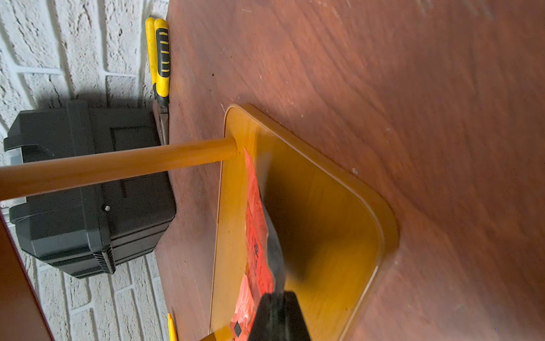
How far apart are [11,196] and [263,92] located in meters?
0.132

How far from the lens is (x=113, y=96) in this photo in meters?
0.419

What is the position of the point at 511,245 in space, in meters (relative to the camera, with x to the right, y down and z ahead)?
(0.067, 0.020, 0.068)

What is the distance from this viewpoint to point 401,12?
0.082 metres

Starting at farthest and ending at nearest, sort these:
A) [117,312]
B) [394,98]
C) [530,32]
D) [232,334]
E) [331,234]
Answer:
[117,312], [232,334], [331,234], [394,98], [530,32]

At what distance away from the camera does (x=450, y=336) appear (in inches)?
3.36

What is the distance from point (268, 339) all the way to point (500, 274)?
0.229 feet

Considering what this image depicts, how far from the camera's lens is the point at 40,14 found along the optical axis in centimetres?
28.0

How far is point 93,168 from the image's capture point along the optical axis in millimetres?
132

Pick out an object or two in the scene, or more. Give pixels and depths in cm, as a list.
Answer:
- black toolbox (92, 195): 33.4 cm

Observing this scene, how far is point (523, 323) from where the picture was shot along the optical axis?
0.068m

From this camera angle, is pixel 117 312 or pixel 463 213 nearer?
pixel 463 213

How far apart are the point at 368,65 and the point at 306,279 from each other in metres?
0.101

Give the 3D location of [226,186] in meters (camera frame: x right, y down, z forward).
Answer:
(-0.036, 0.011, 0.196)

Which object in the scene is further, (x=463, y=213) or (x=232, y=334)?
(x=232, y=334)

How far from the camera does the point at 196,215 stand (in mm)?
309

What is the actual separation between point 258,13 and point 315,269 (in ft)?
0.452

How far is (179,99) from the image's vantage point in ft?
0.972
